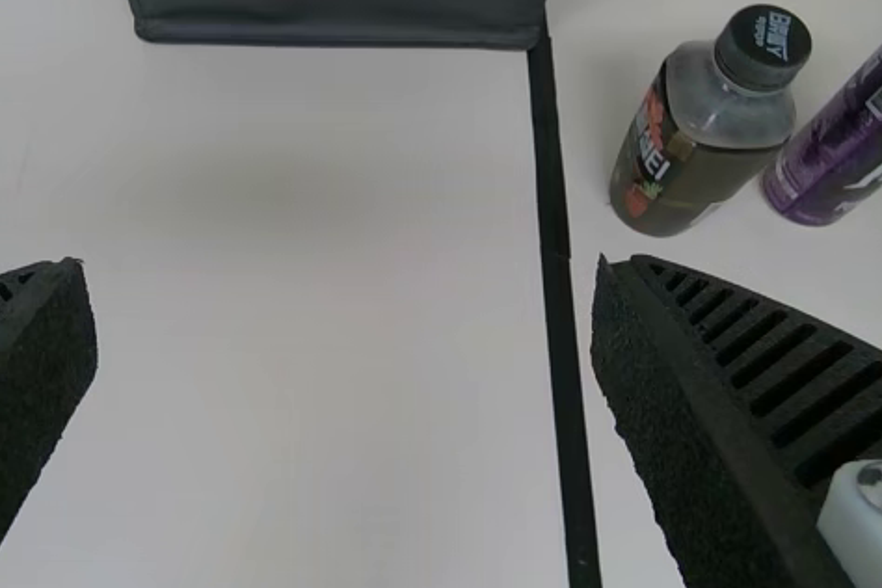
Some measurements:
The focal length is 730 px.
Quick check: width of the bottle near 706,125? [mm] approx. 75 mm
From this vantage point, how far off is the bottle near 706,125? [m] approx. 0.374 m
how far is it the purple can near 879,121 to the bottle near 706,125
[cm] approx. 10.4 cm
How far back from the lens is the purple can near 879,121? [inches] approx. 15.4 in
